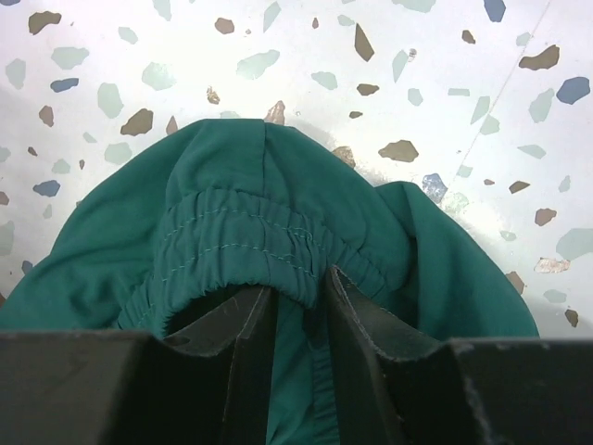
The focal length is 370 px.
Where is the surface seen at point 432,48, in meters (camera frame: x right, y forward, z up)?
(0.064, 0.180, 0.089)

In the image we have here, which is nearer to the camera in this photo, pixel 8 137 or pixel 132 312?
pixel 132 312

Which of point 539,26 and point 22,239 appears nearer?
point 539,26

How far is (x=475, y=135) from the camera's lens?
0.602ft

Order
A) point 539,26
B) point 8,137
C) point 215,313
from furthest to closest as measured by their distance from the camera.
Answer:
point 8,137 > point 539,26 > point 215,313

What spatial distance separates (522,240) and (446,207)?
4.3 cm

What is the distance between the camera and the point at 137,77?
0.631ft

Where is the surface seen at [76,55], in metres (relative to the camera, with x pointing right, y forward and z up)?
(-0.122, 0.193, 0.093)

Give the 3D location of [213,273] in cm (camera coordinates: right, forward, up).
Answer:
(-3.2, 12.8, -1.6)

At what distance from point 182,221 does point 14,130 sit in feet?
0.447

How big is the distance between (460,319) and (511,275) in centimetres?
4.1

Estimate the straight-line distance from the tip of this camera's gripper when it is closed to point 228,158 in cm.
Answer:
5.8

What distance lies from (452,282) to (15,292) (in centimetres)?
21.8

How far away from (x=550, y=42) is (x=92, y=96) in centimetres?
23.7

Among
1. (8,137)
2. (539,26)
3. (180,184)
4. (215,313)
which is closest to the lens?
(215,313)

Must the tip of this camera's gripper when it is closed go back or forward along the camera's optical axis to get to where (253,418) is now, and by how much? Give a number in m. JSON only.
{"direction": "back", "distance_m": 0.067}

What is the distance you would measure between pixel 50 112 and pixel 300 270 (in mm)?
171

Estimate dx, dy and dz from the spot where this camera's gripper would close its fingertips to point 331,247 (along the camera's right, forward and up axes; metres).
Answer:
(0.014, 0.013, 0.010)

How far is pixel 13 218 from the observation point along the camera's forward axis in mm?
207

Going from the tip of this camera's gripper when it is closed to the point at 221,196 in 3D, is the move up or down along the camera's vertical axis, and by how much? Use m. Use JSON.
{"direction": "up", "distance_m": 0.031}

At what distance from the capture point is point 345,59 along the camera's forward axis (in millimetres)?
184

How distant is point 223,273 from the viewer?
128mm

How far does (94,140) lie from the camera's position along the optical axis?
198 millimetres

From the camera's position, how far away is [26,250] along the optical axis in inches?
8.22

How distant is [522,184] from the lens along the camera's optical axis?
18.5 cm

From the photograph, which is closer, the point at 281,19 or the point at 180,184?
the point at 180,184

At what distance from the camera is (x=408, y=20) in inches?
7.06
